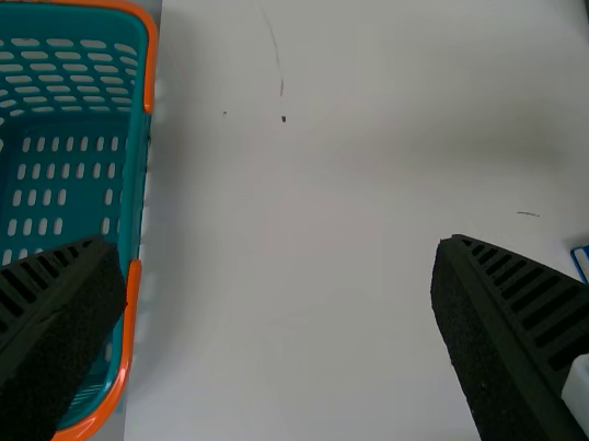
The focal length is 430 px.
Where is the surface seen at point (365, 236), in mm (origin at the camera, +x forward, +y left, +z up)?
(393, -65, -15)

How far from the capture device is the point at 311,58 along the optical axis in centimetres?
43.9

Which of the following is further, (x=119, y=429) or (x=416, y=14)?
(x=416, y=14)

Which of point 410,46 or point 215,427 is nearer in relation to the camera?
point 215,427

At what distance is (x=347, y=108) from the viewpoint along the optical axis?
1.398 ft

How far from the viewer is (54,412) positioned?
82 millimetres

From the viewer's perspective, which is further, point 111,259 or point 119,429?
point 119,429

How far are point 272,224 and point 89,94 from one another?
11.26 inches

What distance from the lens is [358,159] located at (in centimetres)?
41.3

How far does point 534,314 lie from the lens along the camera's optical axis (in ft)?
0.26

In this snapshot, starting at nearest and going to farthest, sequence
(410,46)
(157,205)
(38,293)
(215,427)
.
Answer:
(38,293) → (215,427) → (157,205) → (410,46)

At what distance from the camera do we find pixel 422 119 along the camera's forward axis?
16.83 inches

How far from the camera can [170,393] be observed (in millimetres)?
351

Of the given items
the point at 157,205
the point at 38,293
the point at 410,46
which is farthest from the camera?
the point at 410,46

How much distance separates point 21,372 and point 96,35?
41.8 cm

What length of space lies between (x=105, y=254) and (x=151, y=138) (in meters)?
0.34

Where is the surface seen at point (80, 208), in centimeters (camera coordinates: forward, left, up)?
(52.4, 26.0, 1.5)

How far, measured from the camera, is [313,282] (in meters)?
0.38

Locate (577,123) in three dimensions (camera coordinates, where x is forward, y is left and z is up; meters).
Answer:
(0.437, -0.300, 0.103)

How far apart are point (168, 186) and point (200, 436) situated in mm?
214

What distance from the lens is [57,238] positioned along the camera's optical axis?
51.5 cm

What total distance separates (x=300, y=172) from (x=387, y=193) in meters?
0.09

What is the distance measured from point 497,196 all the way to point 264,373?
0.28m
